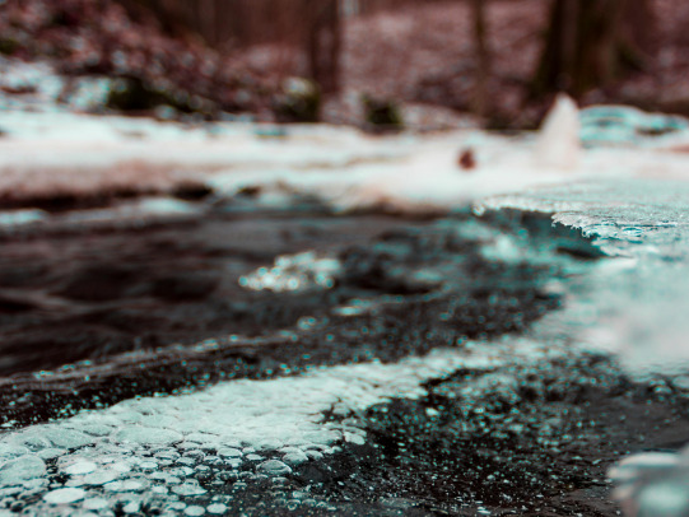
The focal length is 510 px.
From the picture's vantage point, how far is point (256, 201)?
466 cm

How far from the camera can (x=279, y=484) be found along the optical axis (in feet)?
2.38

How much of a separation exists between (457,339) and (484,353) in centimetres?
12

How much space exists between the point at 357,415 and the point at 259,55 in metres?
21.8

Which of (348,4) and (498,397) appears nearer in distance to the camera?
(498,397)

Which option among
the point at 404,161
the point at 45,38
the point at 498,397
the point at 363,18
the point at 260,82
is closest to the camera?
the point at 498,397

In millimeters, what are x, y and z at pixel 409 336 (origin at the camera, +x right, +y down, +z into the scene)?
(188, 228, 1472)

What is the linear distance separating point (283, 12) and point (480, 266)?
1190 cm

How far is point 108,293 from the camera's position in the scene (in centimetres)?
206

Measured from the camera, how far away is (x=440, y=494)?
2.47ft

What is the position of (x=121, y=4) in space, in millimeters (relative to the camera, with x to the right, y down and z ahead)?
(-3841, -4378, 8632)

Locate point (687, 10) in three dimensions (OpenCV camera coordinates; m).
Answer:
(11.80, -8.54, 17.63)

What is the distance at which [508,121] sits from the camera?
12.0m

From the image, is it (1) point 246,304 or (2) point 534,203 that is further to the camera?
(1) point 246,304

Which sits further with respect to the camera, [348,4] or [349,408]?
[348,4]

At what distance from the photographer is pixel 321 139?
272 inches

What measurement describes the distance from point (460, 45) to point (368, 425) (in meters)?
22.4

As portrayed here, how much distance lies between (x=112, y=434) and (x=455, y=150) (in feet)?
17.4

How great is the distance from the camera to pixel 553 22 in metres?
11.8

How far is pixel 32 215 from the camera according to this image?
3.53 metres

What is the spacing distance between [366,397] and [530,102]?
13.1 metres

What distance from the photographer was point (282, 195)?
4.79m

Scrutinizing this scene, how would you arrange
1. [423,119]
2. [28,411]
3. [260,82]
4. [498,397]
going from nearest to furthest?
[28,411] → [498,397] → [260,82] → [423,119]
